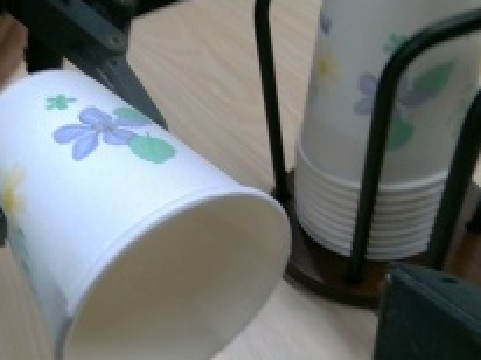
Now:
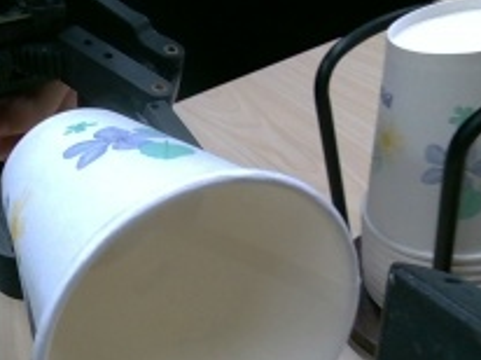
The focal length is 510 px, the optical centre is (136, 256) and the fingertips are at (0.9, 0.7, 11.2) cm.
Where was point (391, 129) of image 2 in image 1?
[327, 57]
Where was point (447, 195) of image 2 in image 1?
[376, 127]
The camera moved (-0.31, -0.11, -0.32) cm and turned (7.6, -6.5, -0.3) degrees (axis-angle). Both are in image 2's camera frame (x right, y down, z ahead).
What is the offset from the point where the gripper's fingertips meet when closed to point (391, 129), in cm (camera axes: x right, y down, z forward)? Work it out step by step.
Match in image 1: (327, 57)
Lens distortion: small
Corrected for the turn = (327, 57) rotated by (-7.6, 6.5, 0.3) degrees = (387, 125)
Disparity in x = 387 - 391 = -4 px, too small to triangulate
Estimated depth: about 19.3 cm
Right of the camera = (x - centre x) * depth / focal length = (391 - 136) * 19.3 / 510 = 9.7 cm
Down from the camera = (y - centre y) * depth / focal length = (129 - 256) * 19.3 / 510 = -4.8 cm
Offset = (right, down, depth) - fingertips = (9.7, -4.8, 19.3) - (0.9, 0.7, 11.2) = (8.8, -5.5, 8.1) cm
If I closed now, would that point be between the fingertips? no
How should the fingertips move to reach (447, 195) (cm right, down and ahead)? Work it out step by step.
Match in image 1: (376, 127)
Lens distortion: small
Corrected for the turn = (376, 127) rotated by (-7.6, 6.5, 0.3) degrees = (444, 193)
Disparity in x = 444 - 447 = -3 px, too small to triangulate
Estimated depth: about 16.7 cm
Right of the camera = (x - centre x) * depth / focal length = (447 - 136) * 16.7 / 510 = 10.2 cm
Down from the camera = (y - centre y) * depth / focal length = (195 - 256) * 16.7 / 510 = -2.0 cm
Offset = (right, down, depth) - fingertips = (10.2, -2.0, 16.7) - (0.9, 0.7, 11.2) = (9.3, -2.7, 5.5) cm
If I closed now, would that point be between the fingertips? no
